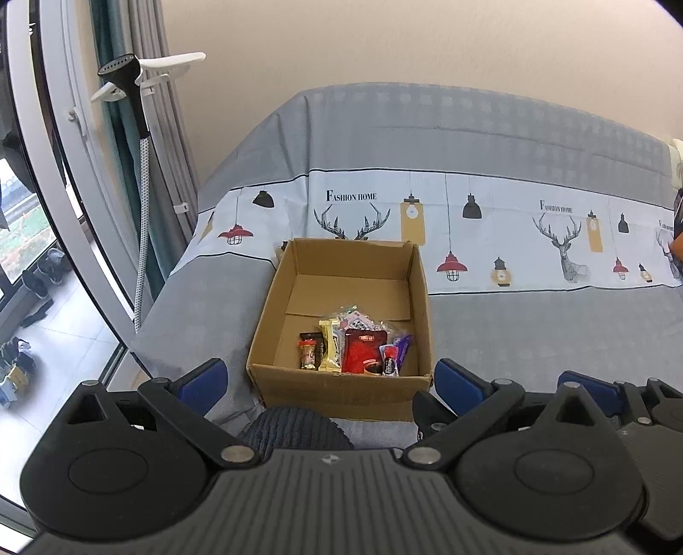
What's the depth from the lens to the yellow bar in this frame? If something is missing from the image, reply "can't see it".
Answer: 0.562m
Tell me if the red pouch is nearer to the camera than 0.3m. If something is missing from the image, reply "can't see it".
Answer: no
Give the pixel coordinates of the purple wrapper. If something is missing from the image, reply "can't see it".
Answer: (401,348)
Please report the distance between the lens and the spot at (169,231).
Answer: 0.982m
